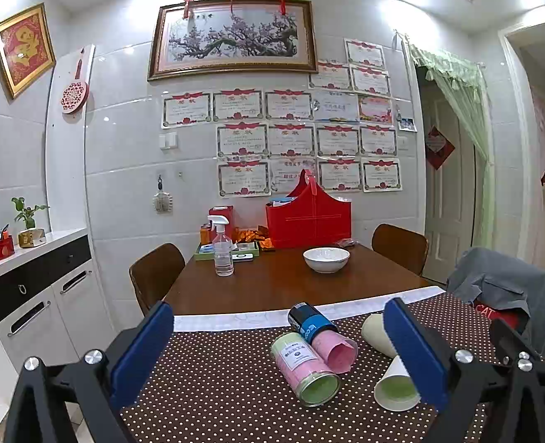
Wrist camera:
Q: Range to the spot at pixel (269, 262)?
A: Approximately 1018 millimeters.
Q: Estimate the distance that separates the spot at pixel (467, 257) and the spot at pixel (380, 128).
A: I'd say 953 millimeters.
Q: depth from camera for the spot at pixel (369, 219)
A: 1463 millimeters or so.
